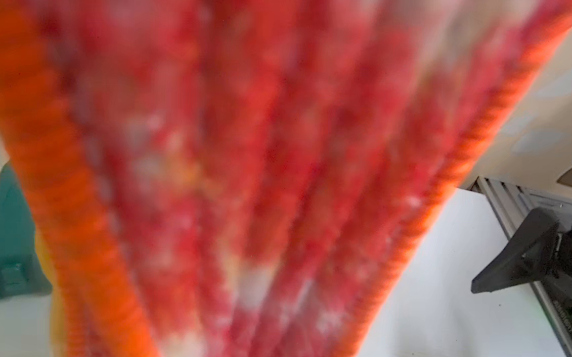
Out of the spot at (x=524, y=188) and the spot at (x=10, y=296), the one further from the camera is the spot at (x=524, y=188).
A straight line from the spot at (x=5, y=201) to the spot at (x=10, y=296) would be 3.7 inches long.
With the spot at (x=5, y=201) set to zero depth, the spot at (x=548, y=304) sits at 4.3 inches.
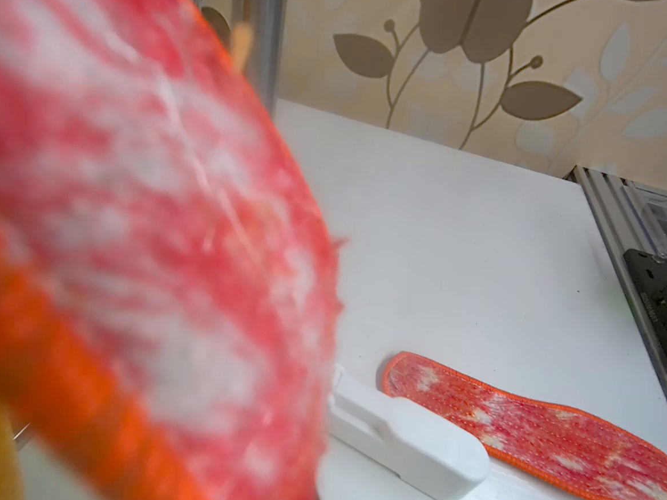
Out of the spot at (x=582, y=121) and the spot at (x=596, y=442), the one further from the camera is the spot at (x=582, y=121).
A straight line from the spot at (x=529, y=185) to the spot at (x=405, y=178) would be 8.0 inches long.
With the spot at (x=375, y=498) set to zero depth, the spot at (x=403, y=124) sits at 18.9 inches.
